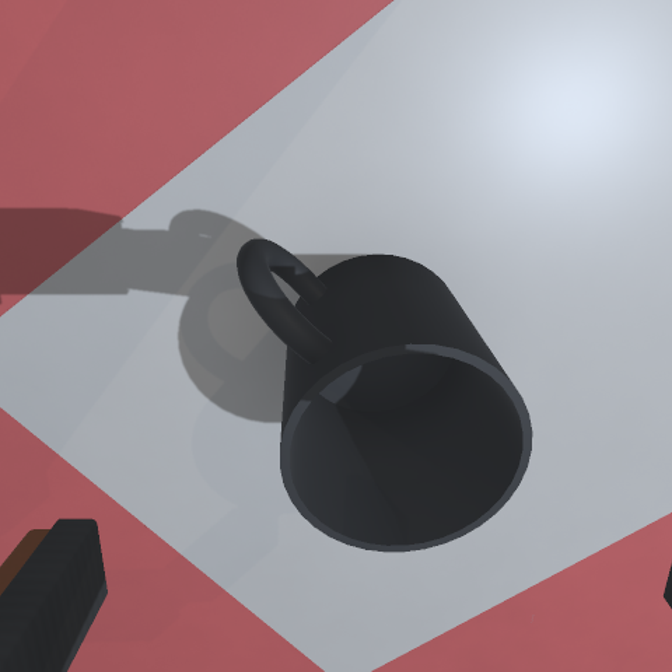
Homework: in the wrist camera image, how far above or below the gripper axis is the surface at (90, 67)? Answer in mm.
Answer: up: 97
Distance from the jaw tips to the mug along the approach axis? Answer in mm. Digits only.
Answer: 150
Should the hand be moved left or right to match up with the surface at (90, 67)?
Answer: left
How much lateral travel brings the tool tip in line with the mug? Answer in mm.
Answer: right: 14
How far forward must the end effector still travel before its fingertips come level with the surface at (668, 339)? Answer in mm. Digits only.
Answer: 164
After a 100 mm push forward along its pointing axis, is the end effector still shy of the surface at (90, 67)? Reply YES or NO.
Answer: YES
